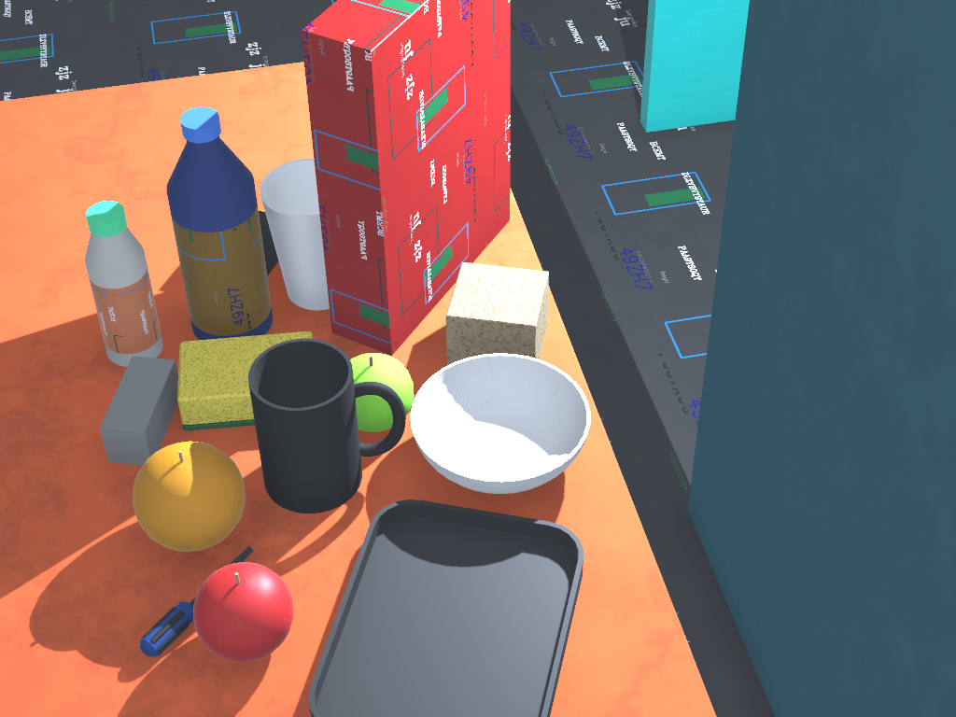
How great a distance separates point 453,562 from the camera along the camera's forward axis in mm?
1150

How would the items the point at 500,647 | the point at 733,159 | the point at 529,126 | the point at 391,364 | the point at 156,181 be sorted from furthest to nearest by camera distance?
the point at 529,126
the point at 733,159
the point at 156,181
the point at 391,364
the point at 500,647

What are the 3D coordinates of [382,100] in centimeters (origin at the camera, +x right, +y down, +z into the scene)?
(-7.1, -19.0, 115.1)

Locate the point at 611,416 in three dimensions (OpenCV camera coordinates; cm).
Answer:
(21.0, 9.2, 246.4)

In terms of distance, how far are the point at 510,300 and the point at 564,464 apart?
173 millimetres

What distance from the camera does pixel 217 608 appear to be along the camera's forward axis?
3.456 ft

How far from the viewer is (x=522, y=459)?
1223 mm

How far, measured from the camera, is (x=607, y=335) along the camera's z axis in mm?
2602

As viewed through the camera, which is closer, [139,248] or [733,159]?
[139,248]

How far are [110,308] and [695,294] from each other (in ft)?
5.121

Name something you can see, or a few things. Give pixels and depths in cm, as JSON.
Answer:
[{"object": "block", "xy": [140, 410], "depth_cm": 121.8}, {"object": "box", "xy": [497, 312], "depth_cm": 126.7}]

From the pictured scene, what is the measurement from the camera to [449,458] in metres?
1.220

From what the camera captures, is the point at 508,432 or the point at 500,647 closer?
the point at 500,647

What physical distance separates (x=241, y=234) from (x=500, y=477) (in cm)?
28.6

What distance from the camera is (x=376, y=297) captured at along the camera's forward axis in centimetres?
127.8

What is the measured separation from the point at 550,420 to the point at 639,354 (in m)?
1.342

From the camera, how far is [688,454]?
7.884ft

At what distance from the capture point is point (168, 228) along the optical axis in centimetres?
144.7
